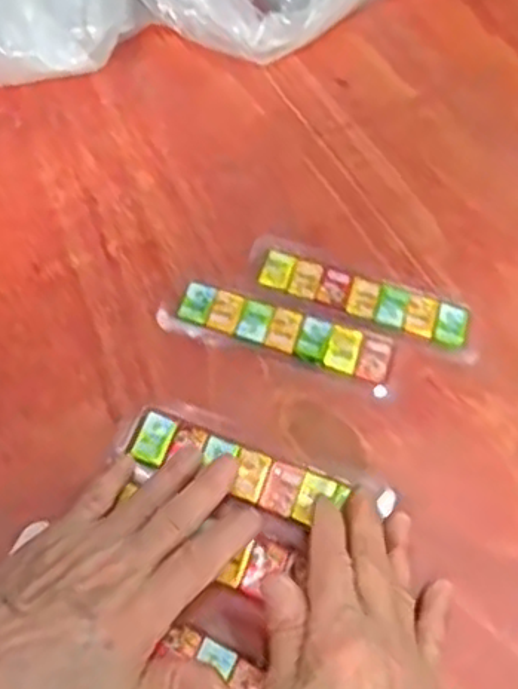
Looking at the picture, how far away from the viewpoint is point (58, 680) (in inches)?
13.42

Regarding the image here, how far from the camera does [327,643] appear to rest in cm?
35.0

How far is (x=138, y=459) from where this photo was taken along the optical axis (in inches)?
16.80

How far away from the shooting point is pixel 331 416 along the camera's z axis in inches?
17.93

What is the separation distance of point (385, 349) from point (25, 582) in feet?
0.727

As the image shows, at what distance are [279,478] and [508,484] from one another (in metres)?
0.118

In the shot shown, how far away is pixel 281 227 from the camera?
0.515 m

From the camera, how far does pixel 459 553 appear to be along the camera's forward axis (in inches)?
16.74

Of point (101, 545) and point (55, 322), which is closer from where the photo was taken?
point (101, 545)

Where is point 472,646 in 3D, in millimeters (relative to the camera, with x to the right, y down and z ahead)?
(95, 133, 402)

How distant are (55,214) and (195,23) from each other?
0.179m

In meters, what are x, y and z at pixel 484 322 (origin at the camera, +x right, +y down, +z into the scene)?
(0.131, -0.014, 0.497)

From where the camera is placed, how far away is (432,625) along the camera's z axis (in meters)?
0.397

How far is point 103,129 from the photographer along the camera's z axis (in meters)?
0.545

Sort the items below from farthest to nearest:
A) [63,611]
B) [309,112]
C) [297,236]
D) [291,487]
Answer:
[309,112]
[297,236]
[291,487]
[63,611]

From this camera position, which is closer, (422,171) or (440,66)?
(422,171)

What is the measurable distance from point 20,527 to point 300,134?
0.309 m

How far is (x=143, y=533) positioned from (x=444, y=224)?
0.275 m

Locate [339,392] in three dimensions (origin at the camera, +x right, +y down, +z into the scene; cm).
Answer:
(4.3, 2.5, 46.0)

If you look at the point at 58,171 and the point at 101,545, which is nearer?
the point at 101,545

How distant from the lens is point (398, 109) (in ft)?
1.914

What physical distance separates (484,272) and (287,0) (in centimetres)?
24.0

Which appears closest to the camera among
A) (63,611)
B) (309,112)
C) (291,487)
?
(63,611)
